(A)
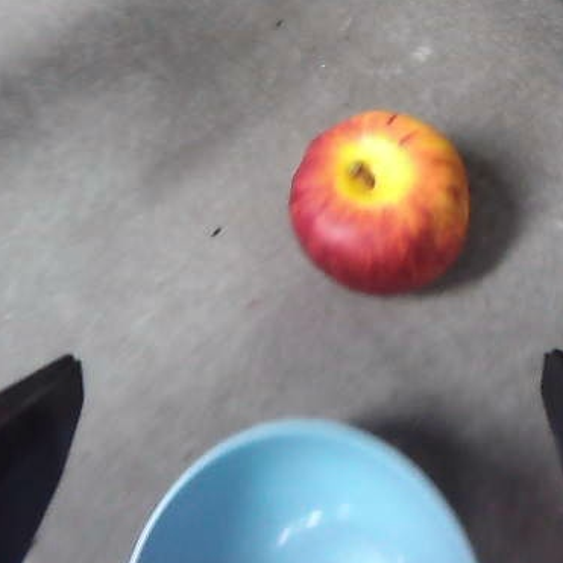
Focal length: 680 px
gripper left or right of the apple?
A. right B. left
B. left
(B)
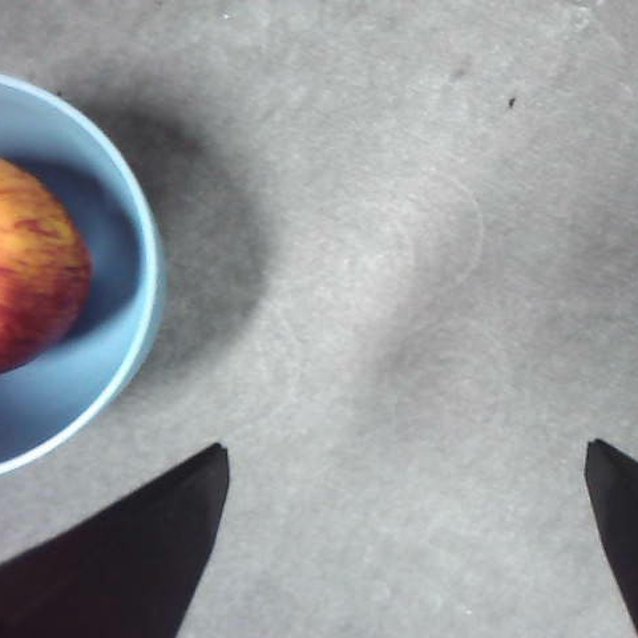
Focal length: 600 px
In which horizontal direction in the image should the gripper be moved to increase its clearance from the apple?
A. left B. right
B. right
